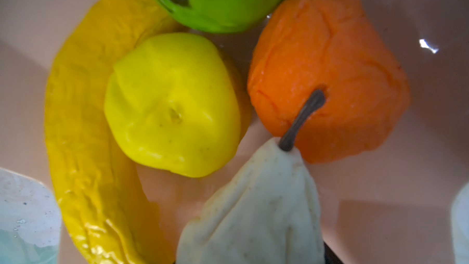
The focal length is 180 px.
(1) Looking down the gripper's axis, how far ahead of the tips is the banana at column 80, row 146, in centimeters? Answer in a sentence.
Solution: Ignoring sideways offset, the banana at column 80, row 146 is ahead of the fingertips along the gripper's axis by 0.8cm.
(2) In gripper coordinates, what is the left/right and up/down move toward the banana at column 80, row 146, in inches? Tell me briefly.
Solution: It's 3.1in to the left and 2.0in up.
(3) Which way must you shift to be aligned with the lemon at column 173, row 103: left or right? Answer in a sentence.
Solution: Measured against the claw, the lemon at column 173, row 103 lies left.
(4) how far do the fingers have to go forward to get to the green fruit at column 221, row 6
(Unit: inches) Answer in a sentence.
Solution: Measured along the approach axis, the fingertips are short of the green fruit at column 221, row 6 by 0.6in.
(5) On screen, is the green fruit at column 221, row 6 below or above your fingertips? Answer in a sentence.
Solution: In the camera image, the green fruit at column 221, row 6 is above the fingertips.
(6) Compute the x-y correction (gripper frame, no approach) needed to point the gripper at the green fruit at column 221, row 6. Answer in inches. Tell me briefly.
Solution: You'd move 0.4in to the left and 4.0in up.
